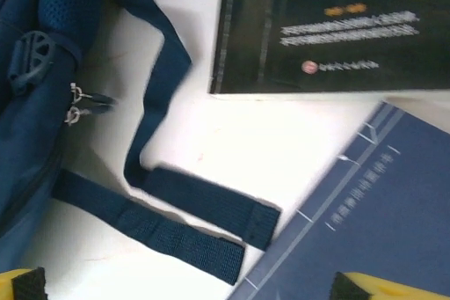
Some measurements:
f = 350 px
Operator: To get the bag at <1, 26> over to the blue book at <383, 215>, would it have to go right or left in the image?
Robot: Right
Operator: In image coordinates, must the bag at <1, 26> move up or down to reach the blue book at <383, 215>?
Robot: Down
